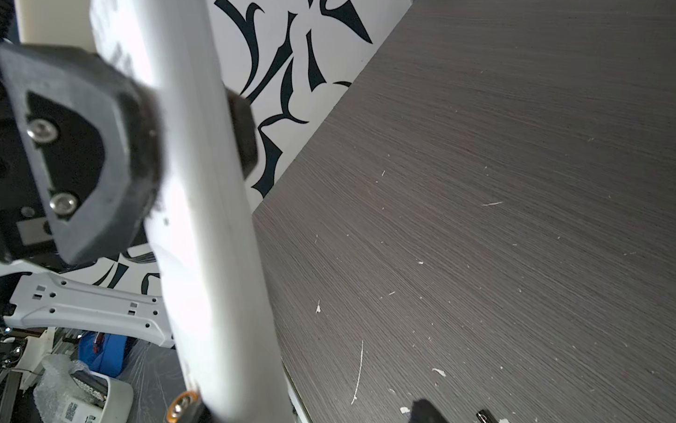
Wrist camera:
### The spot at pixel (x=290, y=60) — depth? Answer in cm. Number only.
70.9

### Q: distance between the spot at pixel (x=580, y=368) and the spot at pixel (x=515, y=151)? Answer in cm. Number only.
26.0

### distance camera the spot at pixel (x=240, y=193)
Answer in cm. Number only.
7.1

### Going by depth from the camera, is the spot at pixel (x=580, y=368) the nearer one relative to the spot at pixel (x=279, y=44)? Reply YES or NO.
YES

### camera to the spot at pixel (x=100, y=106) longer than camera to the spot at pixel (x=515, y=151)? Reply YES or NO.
NO

